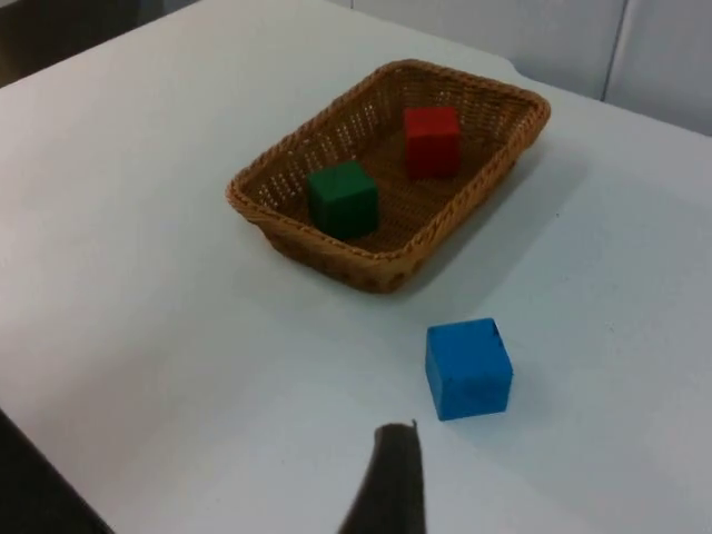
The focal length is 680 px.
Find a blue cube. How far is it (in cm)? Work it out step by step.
Pixel: (468, 366)
Endpoints: (461, 323), (476, 414)
Size in pixels = √((476 - 461)² + (414 - 323)²) = 92 px
Physical size ≈ 6.5 cm
Distance = focal length × physical size / size in pixels = 680 × 6.5 / 92 = 48.0 cm
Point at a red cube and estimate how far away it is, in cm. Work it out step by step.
Pixel: (431, 127)
Endpoints: (431, 107), (434, 177)
Size in pixels = √((434 - 431)² + (177 - 107)²) = 70 px
Physical size ≈ 6.7 cm
Distance = focal length × physical size / size in pixels = 680 × 6.7 / 70 = 65.1 cm
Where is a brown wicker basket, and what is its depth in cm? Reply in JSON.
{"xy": [503, 117], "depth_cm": 68.7}
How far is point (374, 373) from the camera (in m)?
0.517
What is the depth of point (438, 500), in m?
0.441
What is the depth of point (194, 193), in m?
0.697
